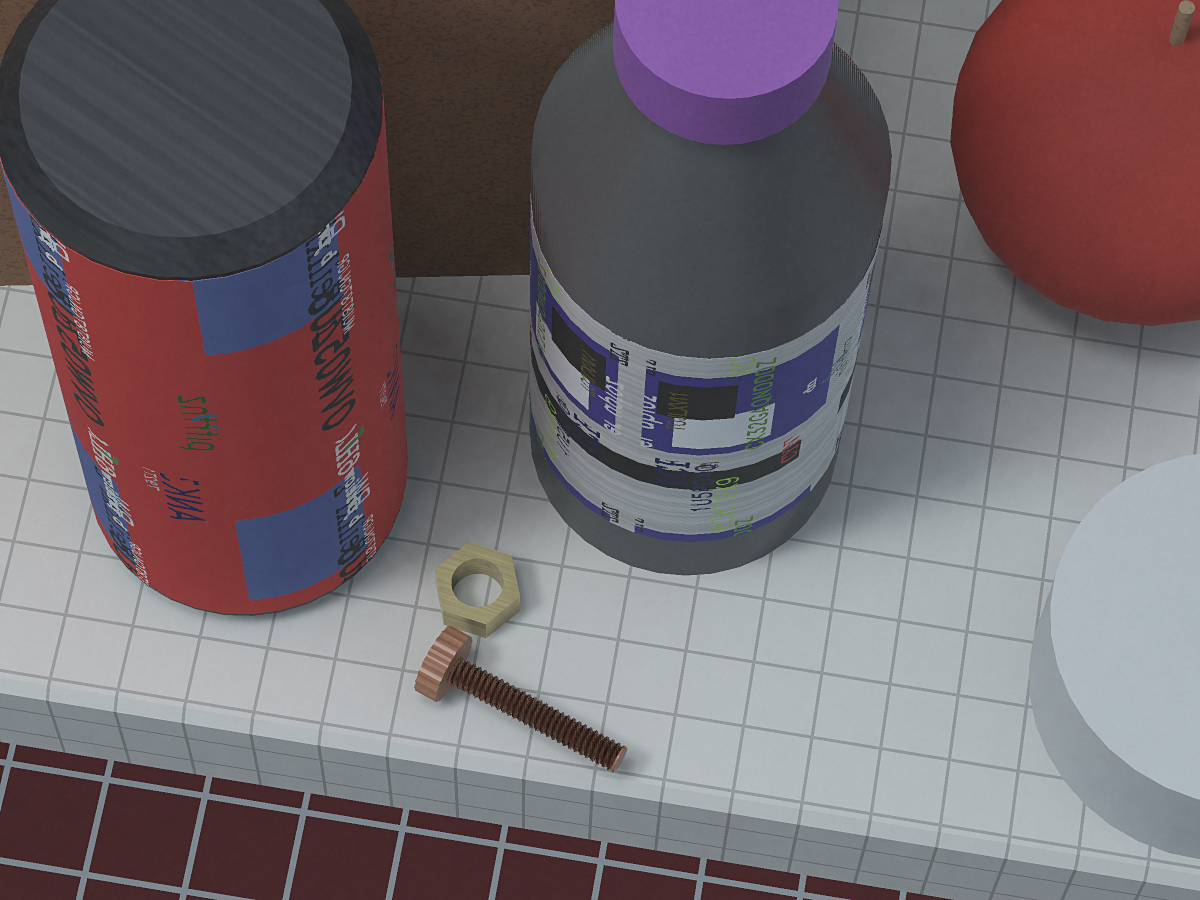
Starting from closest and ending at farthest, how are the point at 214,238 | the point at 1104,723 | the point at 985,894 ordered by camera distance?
1. the point at 214,238
2. the point at 1104,723
3. the point at 985,894

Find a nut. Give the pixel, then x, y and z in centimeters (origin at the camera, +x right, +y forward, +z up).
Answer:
(477, 564), at (-2.0, 63.0, -1.9)

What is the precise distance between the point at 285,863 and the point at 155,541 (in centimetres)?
99.8

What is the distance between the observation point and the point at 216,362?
53.5 cm

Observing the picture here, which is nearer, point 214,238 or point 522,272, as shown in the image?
point 214,238

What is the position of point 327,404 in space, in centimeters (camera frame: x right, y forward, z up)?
(-4.0, 56.3, 0.7)

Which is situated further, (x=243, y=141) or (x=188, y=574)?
(x=188, y=574)

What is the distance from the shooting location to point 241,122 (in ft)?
1.689

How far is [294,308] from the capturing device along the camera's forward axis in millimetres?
528

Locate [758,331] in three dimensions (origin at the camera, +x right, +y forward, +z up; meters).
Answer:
(0.023, 0.549, 0.017)

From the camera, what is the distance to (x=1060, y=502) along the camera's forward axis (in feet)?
2.102

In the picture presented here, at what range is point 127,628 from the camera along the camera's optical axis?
0.628 meters

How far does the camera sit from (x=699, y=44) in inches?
20.07

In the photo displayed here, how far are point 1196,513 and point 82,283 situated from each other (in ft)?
0.627

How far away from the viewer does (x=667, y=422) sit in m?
0.578

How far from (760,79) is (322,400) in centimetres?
9.2

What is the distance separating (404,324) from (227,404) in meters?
0.106

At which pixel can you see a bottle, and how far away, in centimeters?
(700, 276), 53.8 centimeters

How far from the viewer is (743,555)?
0.631m
